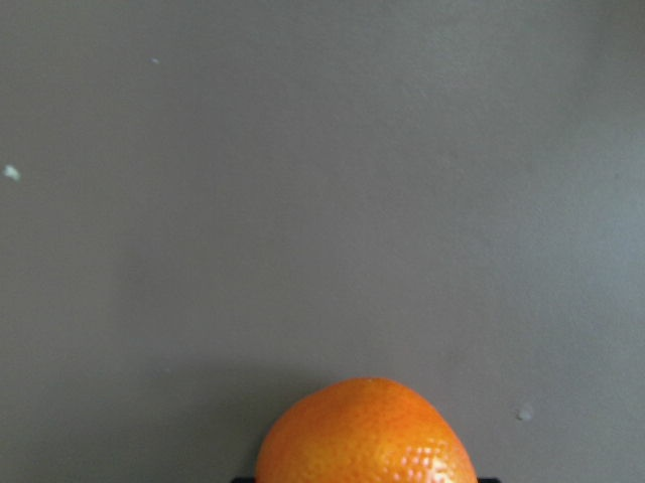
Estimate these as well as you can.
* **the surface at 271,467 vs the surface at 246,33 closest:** surface at 271,467
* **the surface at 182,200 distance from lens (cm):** 18.4
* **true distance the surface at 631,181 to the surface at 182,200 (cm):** 18.0
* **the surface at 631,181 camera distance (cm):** 18.8
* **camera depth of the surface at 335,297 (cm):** 18.4
